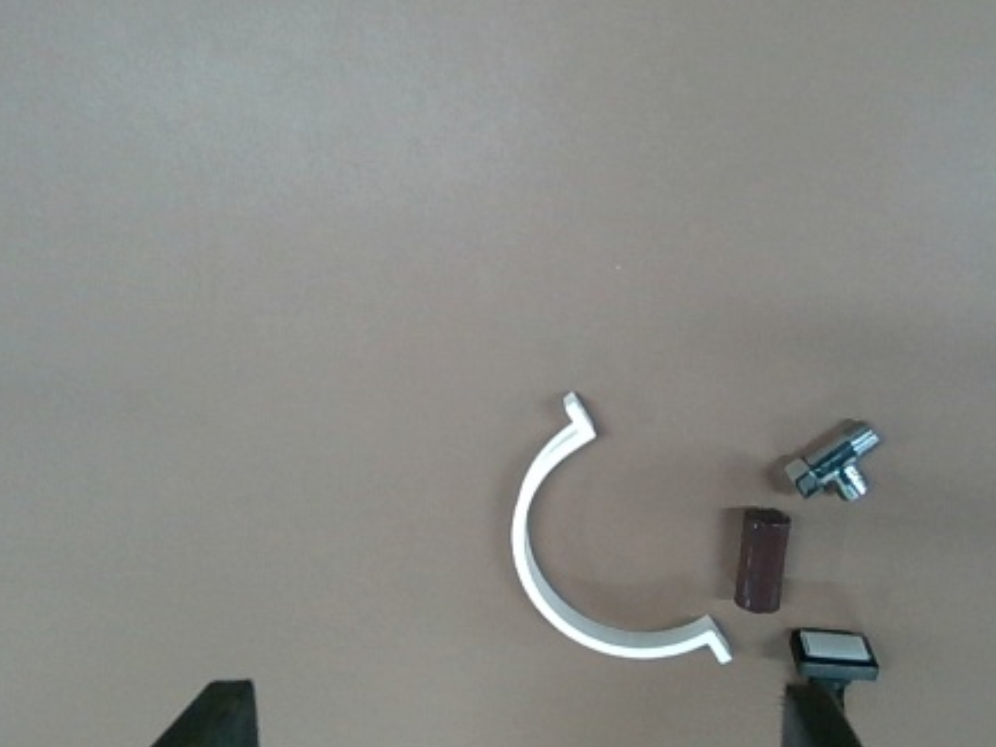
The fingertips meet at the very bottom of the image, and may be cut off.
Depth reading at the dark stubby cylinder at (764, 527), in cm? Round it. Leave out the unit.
55
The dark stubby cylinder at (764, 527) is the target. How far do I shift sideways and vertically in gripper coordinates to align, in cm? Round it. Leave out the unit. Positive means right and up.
+13, -5
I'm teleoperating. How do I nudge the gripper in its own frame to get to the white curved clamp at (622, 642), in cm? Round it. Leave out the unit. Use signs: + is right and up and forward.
+4, -13, +41
